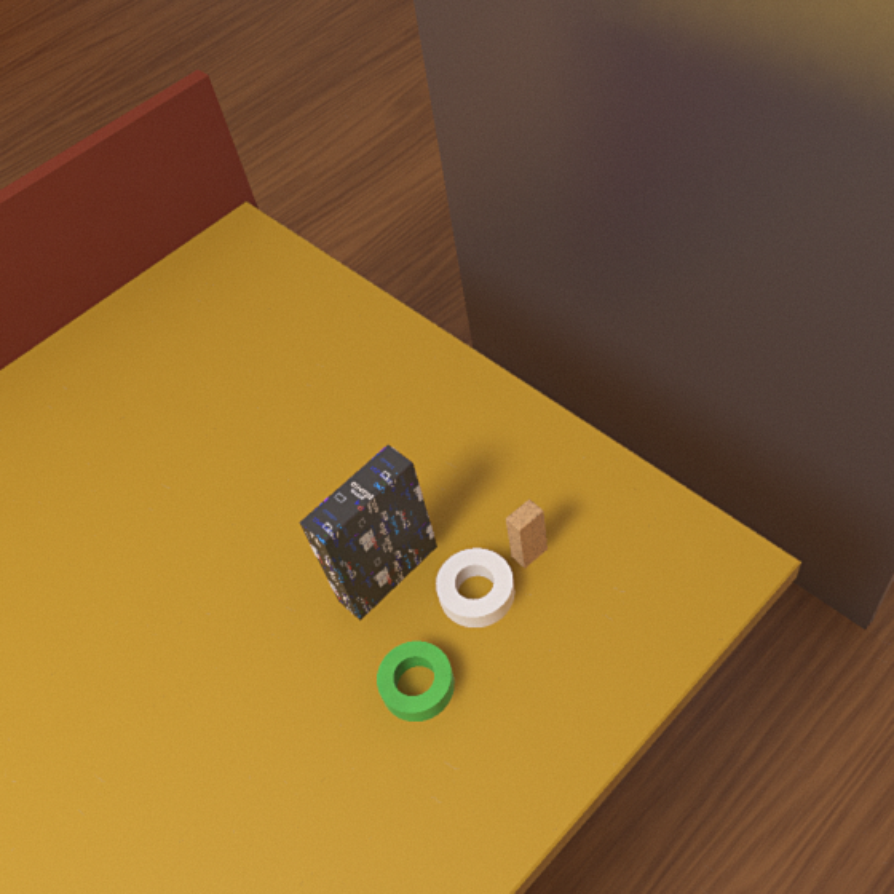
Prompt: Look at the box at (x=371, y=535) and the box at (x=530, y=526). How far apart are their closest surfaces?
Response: 0.065 metres

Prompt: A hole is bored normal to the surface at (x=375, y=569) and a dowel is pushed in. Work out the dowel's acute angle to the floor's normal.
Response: 90°

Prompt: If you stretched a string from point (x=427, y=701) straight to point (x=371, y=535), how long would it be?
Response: 0.131 metres

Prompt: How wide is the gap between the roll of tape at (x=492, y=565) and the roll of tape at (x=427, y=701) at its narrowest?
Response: 0.031 metres

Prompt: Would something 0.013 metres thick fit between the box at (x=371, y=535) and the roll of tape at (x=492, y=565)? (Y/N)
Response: Y

